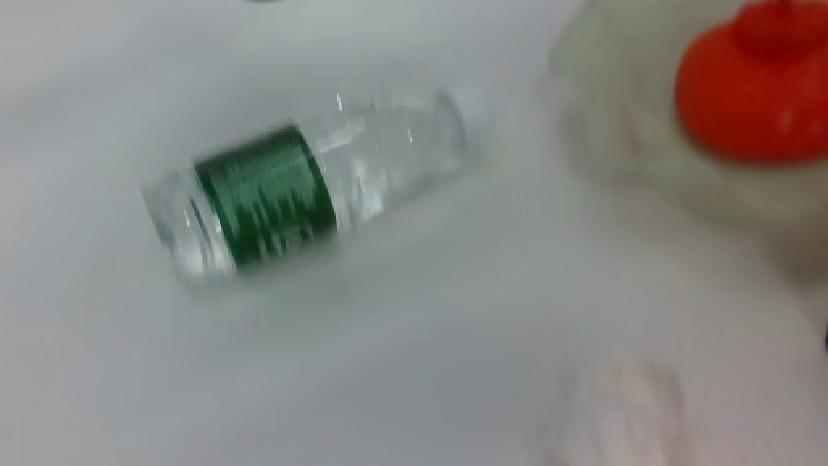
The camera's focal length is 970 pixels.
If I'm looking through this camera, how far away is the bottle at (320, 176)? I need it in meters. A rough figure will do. I'd estimate 0.46 m.
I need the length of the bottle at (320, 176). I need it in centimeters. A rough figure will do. About 17 cm.
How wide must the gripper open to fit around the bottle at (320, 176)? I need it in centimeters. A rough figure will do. 6 cm wide.
